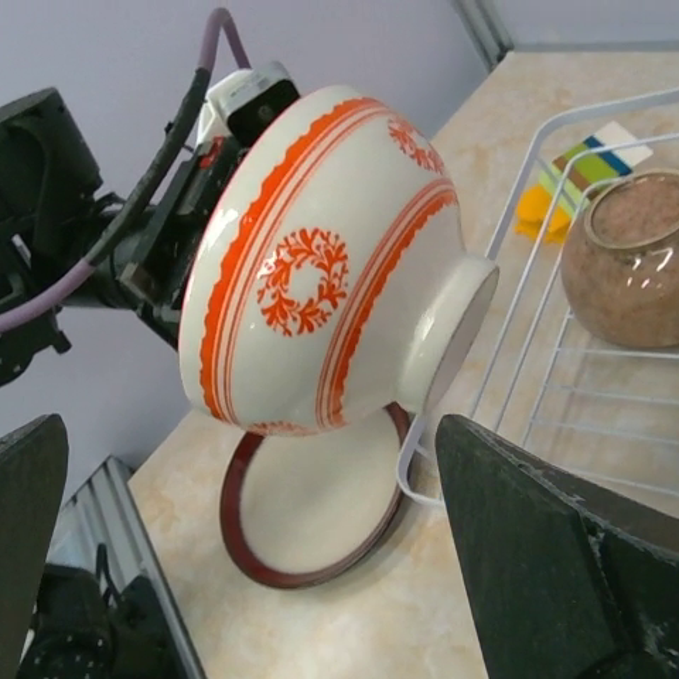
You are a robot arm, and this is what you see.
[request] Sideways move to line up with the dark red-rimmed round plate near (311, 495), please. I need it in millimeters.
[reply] Estimate: 42 mm right.
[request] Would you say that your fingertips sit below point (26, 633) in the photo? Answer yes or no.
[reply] No.
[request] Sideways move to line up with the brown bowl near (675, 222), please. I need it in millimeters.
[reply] Estimate: 249 mm right.
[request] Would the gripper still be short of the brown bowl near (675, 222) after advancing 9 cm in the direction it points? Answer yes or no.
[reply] Yes.
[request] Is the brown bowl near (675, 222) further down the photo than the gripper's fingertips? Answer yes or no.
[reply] No.
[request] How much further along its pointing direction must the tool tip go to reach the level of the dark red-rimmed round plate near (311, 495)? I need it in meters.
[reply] 0.165 m more.
